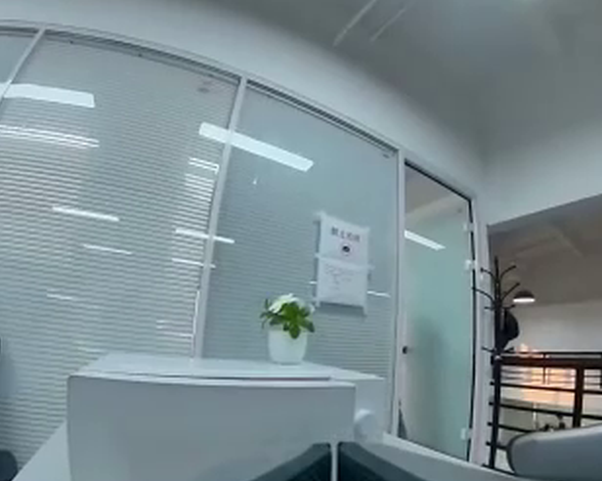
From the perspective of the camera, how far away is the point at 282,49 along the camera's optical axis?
181.5 centimetres

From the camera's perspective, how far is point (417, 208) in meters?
2.123

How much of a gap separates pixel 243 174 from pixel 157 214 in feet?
1.471

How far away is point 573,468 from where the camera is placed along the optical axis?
7.8 cm

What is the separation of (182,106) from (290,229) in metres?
0.809

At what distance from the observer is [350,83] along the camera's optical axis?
2029 mm

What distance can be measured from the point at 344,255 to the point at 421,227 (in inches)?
32.52

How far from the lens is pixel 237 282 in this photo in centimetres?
129.8

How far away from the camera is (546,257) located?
8.619 feet

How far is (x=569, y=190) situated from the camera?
1.812 metres

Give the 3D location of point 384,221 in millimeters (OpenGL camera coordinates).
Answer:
(523, 128, -1841)

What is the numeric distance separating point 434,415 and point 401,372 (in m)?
0.618

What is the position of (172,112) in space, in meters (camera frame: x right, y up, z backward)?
(-0.613, 0.624, -1.373)

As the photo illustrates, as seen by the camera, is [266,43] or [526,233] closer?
[266,43]

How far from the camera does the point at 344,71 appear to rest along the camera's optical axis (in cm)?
203.7

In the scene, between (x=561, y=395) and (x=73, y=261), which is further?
(x=561, y=395)

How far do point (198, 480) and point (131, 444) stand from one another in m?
0.091

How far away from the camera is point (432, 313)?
6.393 feet

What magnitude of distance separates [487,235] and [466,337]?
1026 mm

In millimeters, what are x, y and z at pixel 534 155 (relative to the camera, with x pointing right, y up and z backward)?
(2027, 853, -2170)

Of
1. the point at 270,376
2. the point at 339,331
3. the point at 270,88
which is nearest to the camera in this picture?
the point at 270,376

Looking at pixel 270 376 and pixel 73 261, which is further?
pixel 73 261

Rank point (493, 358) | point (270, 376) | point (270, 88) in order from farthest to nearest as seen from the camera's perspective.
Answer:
point (493, 358), point (270, 88), point (270, 376)
